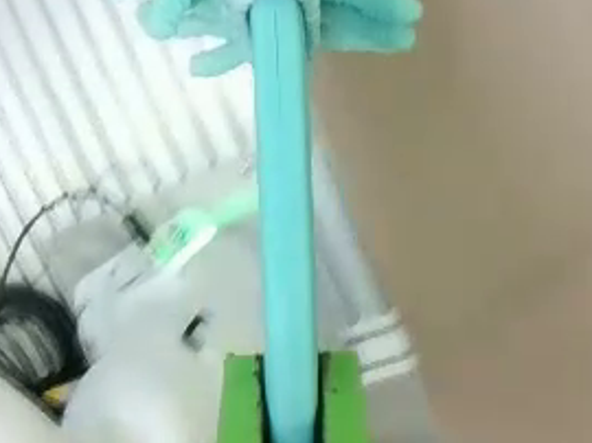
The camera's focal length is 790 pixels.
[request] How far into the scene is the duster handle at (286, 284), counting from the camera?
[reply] around 13.5 centimeters
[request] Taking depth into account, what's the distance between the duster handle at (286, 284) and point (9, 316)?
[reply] around 70.0 centimeters
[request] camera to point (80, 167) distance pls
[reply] around 70.3 centimeters
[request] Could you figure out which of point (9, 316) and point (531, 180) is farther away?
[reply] point (9, 316)
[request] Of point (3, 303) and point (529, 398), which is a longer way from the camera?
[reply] point (3, 303)
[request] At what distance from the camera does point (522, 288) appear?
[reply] around 50.7 centimeters
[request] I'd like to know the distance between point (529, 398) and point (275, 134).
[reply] around 45.5 centimeters
